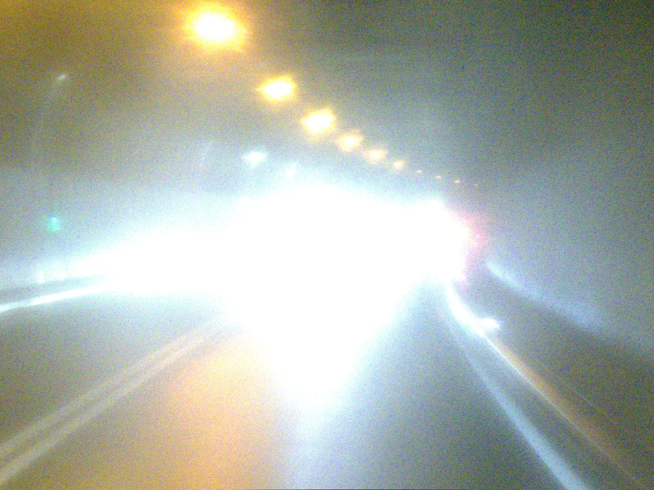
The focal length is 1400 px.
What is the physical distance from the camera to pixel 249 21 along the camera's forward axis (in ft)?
77.9

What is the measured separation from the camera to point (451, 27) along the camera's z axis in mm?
25094

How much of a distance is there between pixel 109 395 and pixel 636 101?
7.01m

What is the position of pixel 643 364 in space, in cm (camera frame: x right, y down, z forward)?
(313, 118, 1379)

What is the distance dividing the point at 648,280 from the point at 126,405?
6.28 meters

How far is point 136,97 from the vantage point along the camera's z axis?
36.2m

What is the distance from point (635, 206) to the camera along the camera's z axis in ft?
52.8

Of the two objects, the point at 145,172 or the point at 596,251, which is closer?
the point at 596,251

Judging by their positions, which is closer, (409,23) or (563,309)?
(563,309)

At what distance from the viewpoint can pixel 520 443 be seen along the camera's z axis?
9.82m

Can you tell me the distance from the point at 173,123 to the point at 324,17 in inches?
720

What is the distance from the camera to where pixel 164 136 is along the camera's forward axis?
41.4 m

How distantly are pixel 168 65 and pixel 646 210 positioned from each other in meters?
17.8

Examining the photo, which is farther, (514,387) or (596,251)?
(596,251)

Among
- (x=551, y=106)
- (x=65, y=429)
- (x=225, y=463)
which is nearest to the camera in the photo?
(x=225, y=463)

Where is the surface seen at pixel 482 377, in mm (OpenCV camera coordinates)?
(1542, 1312, 13893)

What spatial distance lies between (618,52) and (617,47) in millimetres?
82

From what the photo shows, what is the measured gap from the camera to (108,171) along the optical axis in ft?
119

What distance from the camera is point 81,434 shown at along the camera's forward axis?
32.9 ft

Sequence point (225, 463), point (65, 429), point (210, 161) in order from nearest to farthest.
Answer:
point (225, 463) → point (65, 429) → point (210, 161)

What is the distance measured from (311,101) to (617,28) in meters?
24.9

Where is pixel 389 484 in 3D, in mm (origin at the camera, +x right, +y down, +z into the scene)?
(374, 1427, 8408)

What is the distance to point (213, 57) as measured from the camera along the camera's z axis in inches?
1229
